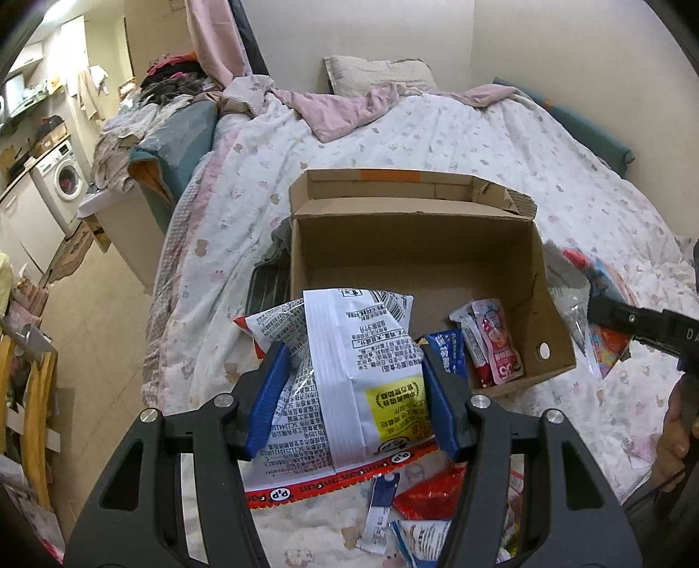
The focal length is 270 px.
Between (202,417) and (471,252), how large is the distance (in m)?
0.344

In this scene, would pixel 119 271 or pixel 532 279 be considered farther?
pixel 119 271

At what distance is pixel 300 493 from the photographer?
72 millimetres

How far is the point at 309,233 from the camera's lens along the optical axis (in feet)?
0.894

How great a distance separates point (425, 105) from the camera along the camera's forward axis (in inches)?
30.24

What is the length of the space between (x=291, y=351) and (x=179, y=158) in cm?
46.2

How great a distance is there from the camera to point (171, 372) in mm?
282

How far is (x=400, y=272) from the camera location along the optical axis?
13.56 inches

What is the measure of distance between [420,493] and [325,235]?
28.2 cm

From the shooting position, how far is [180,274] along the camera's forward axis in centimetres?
33.6

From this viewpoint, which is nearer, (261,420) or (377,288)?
(261,420)

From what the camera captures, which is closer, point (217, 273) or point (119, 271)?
point (217, 273)

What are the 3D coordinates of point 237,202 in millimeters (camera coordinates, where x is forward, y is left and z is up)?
(423, 197, 134)

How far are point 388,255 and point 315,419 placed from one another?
0.262m

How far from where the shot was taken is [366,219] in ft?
0.863

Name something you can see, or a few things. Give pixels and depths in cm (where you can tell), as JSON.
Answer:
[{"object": "washing machine", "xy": [60, 179]}, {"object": "open cardboard box", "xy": [437, 244], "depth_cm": 31.1}, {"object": "pillow", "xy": [375, 74], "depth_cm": 114.2}]

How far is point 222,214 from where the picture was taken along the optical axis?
396 millimetres

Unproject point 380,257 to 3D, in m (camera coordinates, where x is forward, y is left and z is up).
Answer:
(0.331, -0.037, 0.029)
